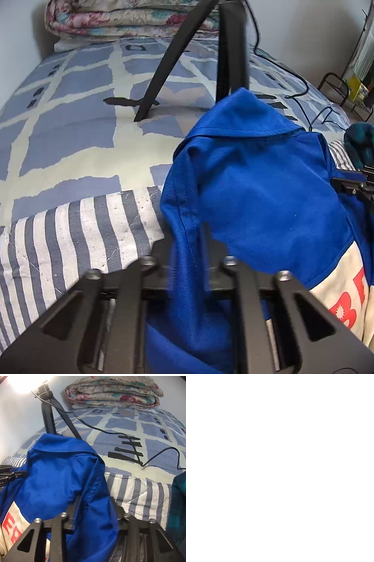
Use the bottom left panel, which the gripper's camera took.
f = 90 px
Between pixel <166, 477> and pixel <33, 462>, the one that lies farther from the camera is pixel <33, 462>.
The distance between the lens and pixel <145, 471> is 6 in.
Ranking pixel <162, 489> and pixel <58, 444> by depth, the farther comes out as pixel <58, 444>.
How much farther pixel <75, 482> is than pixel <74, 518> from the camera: 2 in.
